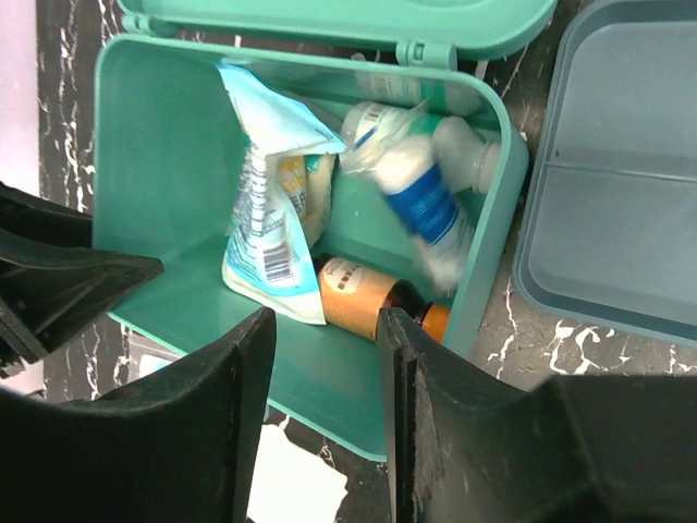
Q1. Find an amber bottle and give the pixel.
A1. column 359, row 294

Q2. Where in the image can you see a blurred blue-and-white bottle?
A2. column 425, row 207

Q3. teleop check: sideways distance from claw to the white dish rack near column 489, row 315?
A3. I can't answer that: there isn't a white dish rack in the photo.

